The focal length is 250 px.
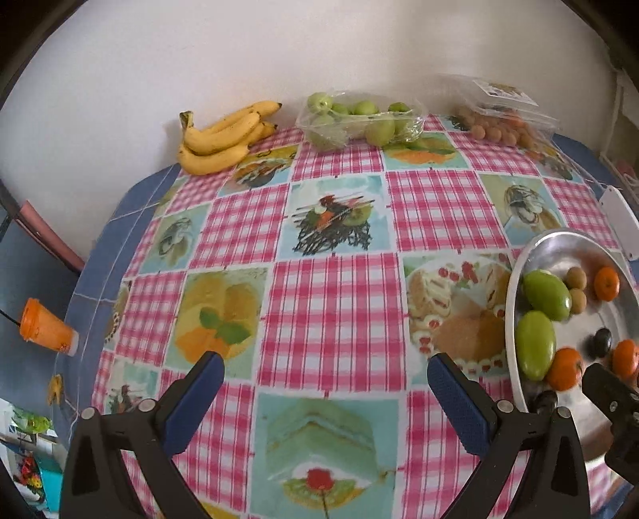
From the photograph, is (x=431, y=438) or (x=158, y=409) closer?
(x=158, y=409)

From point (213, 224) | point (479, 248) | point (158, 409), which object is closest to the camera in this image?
point (158, 409)

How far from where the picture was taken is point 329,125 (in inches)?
10.74

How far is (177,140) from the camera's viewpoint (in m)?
0.43

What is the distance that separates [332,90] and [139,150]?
1.634 ft

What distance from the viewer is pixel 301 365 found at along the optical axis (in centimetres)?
18.9

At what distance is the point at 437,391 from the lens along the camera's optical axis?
92 mm

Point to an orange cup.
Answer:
(46, 325)

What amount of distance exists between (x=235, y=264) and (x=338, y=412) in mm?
184

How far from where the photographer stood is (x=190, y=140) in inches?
13.74

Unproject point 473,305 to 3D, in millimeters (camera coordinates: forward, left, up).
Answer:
(179, -127, -21)

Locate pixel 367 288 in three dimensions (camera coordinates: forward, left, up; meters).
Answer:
(0.210, -0.038, -0.006)

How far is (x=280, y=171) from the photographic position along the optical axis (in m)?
0.32

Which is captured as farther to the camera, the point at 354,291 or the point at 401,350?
the point at 354,291

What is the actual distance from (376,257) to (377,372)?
0.338ft

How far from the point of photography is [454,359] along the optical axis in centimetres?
16.3

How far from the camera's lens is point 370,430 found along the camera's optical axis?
0.15 meters

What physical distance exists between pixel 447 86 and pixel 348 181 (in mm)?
298

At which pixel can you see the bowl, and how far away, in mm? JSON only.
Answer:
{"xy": [515, 288], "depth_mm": 145}
